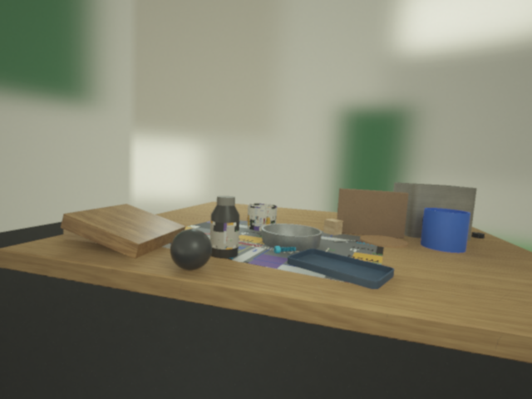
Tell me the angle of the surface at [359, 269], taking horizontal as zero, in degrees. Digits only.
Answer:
2
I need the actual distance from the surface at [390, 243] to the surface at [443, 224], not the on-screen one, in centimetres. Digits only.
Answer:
10.6
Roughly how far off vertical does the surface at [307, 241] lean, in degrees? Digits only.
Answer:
5
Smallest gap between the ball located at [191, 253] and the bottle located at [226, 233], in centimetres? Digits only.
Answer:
3.4
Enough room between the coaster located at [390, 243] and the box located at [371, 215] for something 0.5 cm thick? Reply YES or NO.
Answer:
YES
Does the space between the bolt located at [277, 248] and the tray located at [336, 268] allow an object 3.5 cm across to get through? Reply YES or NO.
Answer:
NO
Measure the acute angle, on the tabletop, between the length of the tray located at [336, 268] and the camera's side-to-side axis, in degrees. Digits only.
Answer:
39
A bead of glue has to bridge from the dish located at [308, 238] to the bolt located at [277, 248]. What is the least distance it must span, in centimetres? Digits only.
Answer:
0.6
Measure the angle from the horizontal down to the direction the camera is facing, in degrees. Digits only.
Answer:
6
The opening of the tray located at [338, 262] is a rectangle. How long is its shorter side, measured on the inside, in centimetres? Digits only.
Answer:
7.5
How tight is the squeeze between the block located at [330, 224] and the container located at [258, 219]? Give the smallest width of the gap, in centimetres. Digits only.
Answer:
11.4
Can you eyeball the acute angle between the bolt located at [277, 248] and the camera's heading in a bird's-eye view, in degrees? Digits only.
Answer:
70
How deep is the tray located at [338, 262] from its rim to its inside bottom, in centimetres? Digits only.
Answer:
0.9
